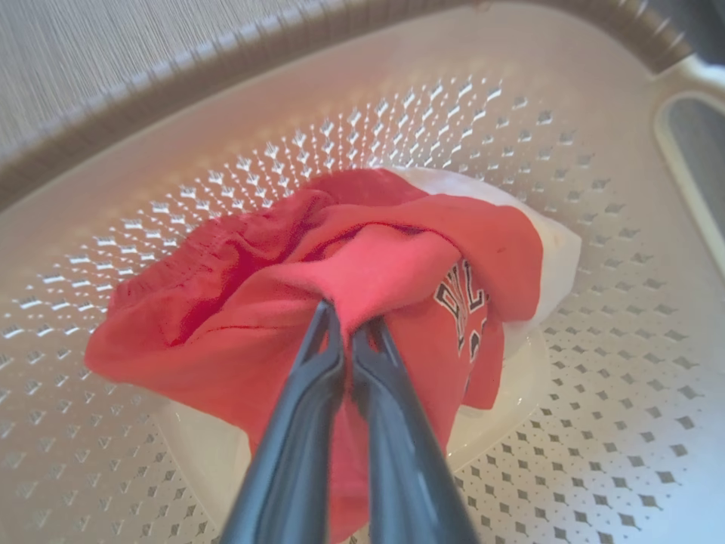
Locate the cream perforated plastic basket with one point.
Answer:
(408, 99)

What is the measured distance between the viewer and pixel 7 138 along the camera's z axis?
10.39 inches

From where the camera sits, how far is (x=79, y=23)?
275 mm

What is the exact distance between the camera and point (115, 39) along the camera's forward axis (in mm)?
277

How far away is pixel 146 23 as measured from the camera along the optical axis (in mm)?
280
